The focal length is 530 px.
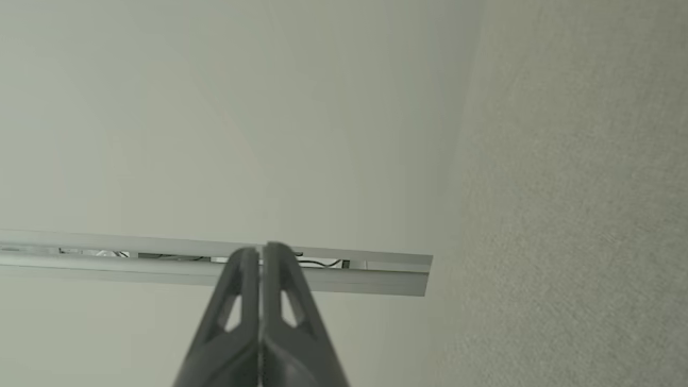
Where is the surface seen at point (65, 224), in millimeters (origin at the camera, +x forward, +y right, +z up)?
(695, -396, -46)

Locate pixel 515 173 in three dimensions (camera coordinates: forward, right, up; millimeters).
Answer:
(341, 103, 13)

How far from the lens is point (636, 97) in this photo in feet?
0.745

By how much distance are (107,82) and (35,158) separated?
15.6 centimetres

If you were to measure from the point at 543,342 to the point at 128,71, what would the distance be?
580 millimetres

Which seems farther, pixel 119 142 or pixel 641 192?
pixel 119 142

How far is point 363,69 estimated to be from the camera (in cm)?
69.9

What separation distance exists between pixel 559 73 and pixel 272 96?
0.460 metres

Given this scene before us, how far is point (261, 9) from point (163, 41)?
0.442 ft

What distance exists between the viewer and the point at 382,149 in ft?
2.447

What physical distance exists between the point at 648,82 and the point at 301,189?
0.564 metres

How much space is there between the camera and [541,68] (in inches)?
12.37

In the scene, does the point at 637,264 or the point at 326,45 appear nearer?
the point at 637,264

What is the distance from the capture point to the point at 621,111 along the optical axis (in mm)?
237

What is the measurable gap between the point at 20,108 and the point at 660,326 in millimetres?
721

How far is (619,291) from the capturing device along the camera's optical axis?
23.7 centimetres

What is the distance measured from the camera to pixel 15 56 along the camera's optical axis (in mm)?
622

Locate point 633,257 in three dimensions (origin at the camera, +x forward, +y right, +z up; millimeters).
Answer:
(229, 113, -25)

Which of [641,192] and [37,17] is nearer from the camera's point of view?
[641,192]

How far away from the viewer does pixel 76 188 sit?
0.689m

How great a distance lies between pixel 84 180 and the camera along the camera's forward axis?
0.691m
